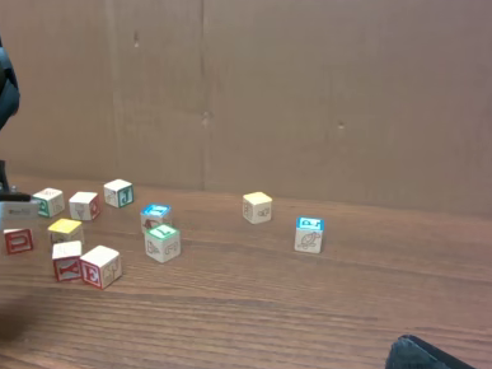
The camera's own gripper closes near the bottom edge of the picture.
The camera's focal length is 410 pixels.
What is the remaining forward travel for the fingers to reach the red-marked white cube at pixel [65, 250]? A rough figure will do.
approx. 304 millimeters

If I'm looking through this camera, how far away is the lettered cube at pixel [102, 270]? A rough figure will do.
approx. 416 millimeters

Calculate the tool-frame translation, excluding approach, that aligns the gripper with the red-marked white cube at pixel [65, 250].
135 millimeters to the left and 155 millimeters down

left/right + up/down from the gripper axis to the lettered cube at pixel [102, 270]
91 millimeters to the left and 163 millimeters down

